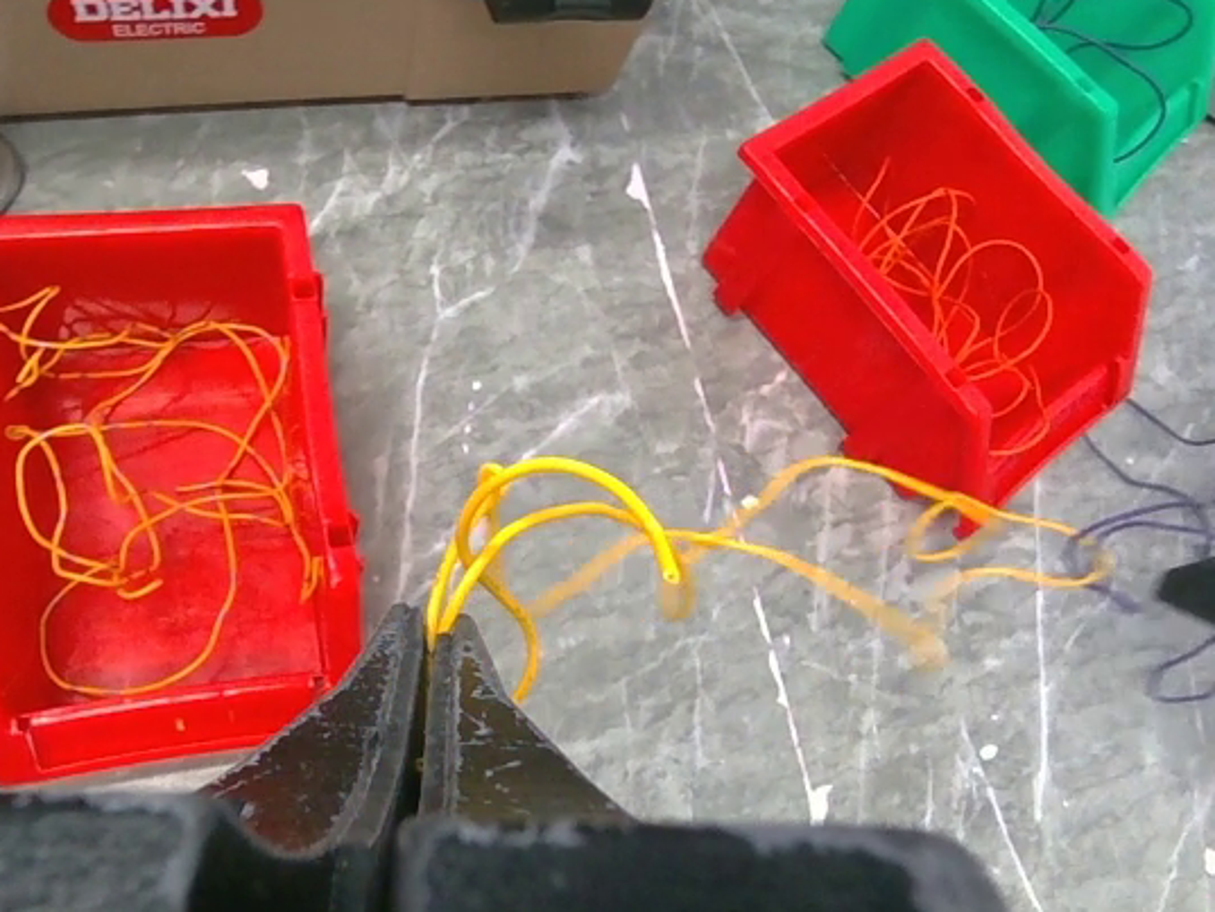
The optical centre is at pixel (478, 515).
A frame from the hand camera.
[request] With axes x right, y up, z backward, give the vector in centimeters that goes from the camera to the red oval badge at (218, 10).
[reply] [-10.1, 19.5, -37.5]
